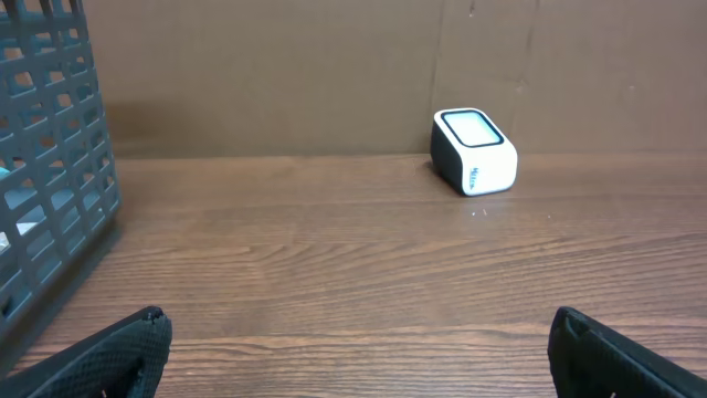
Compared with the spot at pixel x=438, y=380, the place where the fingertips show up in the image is higher.
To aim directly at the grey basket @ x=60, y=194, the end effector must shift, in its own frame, down.
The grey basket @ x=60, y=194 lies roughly 12.7 in from the fingertips.
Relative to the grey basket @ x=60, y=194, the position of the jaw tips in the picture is lower.
